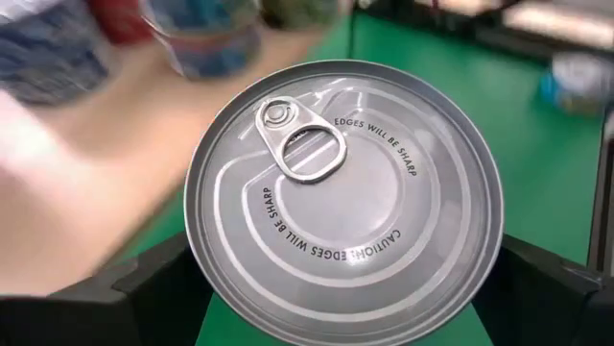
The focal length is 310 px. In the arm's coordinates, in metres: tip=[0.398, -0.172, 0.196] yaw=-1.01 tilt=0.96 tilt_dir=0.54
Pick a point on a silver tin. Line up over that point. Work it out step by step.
Silver tin: pixel (344, 203)
Spot straight below the gripper: (338, 230)
Gap right in the picture ~ -0.001 m
Gap up in the picture ~ -0.008 m, after correcting for the viewing angle (in raw pixels, the point is above the landing spot)
Picture right, in the arm's axes = (cos(yaw), sin(yaw)) = (cos(-1.01), sin(-1.01)) = (0.532, -0.847)
Picture up, in the arm's axes = (-sin(yaw), cos(yaw)) = (0.847, 0.532)
Move = gap right * picture right + gap up * picture up = -0.001 * (0.532, -0.847) + (-0.008) * (0.847, 0.532) = (-0.007, -0.003) m
Goal = tip + move = (0.398, -0.172) + (-0.007, -0.003) = (0.391, -0.175) m
Length of the move = sqrt((-0.007)**2 + (-0.003)**2) = 0.008 m
Lined up before the move (within 0.02 m)? 0.008 < 0.02, so yes
